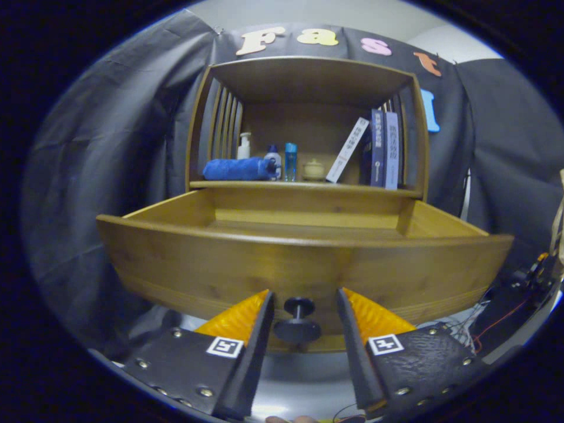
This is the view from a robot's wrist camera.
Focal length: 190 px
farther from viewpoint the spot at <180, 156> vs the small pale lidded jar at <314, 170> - the spot at <180, 156>
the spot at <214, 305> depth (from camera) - 16.0 centimetres
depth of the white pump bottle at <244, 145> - 61.9 centimetres
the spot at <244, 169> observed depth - 43.3 centimetres
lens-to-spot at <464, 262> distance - 11.4 centimetres
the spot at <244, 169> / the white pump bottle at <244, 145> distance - 23.9 centimetres
